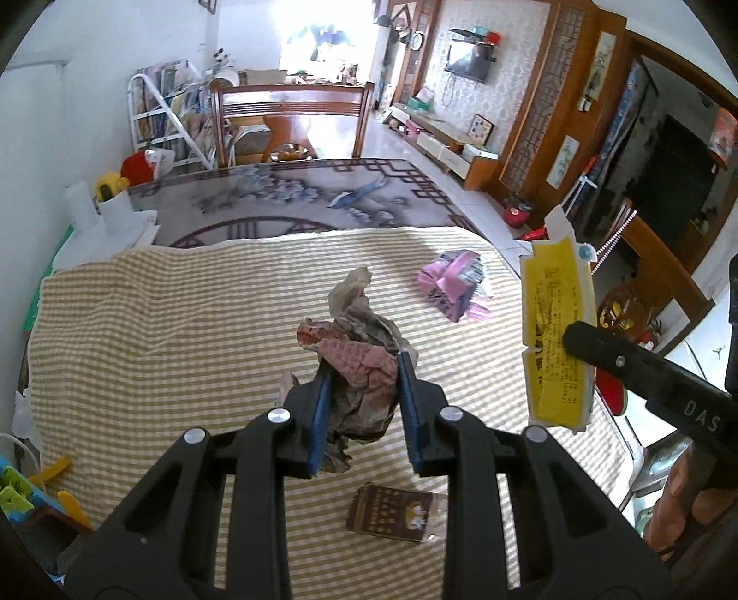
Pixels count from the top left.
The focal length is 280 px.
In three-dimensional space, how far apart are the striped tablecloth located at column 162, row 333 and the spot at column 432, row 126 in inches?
129.3 inches
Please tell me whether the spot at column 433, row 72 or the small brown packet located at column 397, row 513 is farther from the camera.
The spot at column 433, row 72
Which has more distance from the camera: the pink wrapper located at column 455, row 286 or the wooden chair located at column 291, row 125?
The wooden chair
